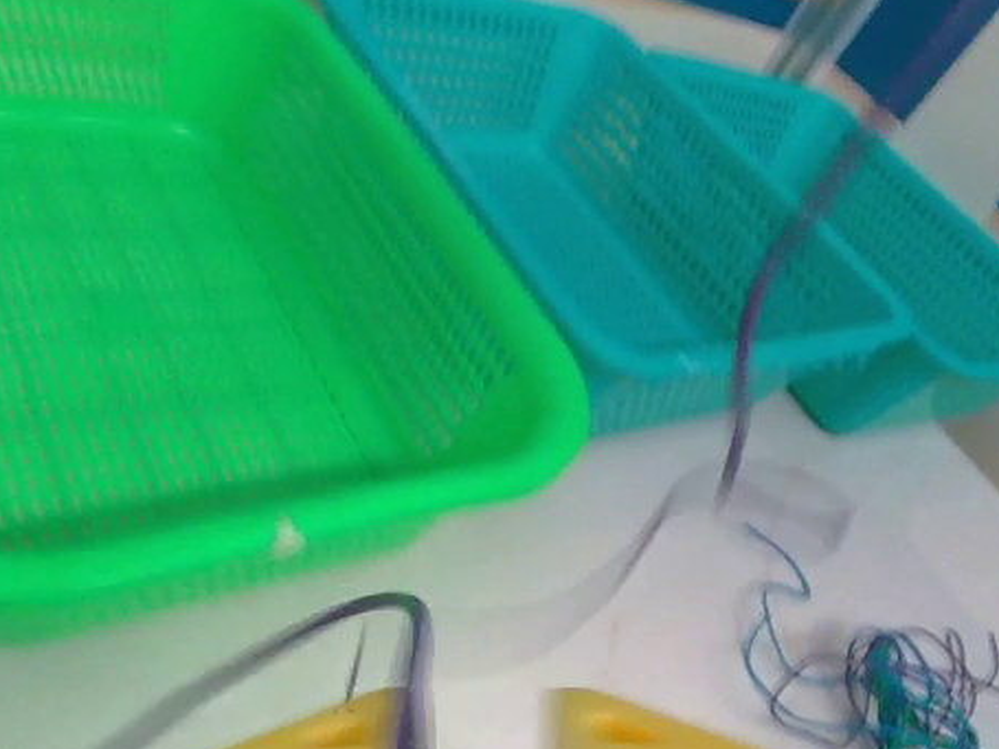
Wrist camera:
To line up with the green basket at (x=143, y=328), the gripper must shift left.
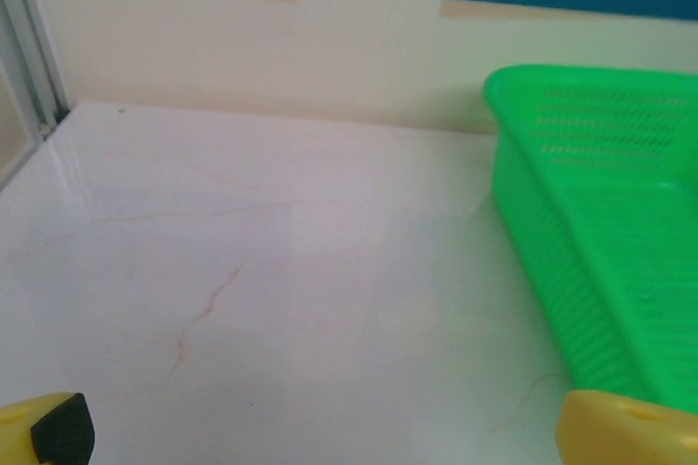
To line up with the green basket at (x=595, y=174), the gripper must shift right.
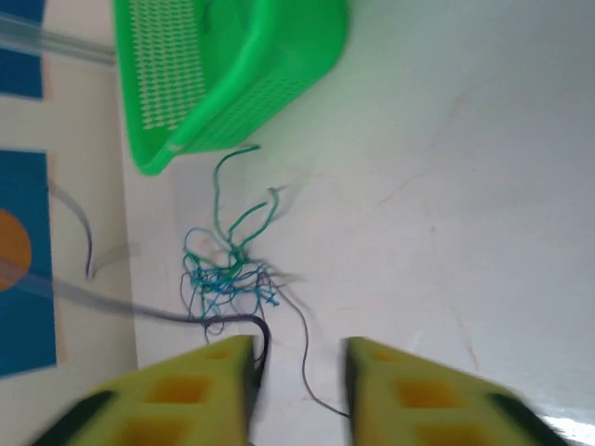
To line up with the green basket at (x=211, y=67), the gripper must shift left.
